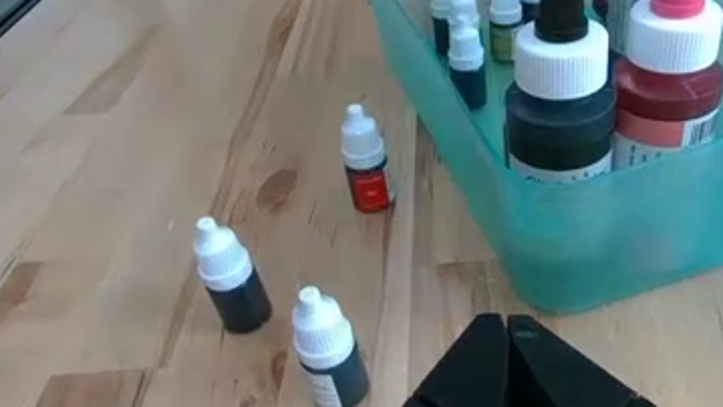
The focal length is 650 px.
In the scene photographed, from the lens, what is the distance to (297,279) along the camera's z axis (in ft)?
0.887

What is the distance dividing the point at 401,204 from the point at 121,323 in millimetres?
123

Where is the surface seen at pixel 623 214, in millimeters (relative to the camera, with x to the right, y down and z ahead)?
(80, 3, 193)

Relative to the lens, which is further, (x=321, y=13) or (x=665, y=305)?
(x=321, y=13)

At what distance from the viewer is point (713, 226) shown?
20.8 centimetres

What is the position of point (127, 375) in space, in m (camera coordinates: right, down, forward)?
(-0.083, 0.063, 0.248)

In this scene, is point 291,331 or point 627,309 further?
point 291,331

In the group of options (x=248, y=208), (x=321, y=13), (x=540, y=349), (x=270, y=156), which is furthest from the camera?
(x=321, y=13)

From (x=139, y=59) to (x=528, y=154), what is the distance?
33.5cm

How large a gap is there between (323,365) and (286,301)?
0.209 ft

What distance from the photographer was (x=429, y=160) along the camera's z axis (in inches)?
12.46

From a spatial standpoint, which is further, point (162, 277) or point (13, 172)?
point (13, 172)

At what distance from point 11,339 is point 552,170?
0.220 meters

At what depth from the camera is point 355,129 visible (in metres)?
0.272

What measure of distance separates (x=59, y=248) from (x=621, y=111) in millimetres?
250

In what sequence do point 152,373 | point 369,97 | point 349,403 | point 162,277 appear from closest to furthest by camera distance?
1. point 349,403
2. point 152,373
3. point 162,277
4. point 369,97

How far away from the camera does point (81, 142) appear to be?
38.8 cm

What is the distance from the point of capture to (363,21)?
0.451m

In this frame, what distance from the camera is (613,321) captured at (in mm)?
222

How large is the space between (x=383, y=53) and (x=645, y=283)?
0.239 meters

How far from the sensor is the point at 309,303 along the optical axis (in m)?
0.198

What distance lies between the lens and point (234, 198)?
0.322 metres

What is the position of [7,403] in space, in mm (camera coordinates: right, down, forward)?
(-125, 72, 249)
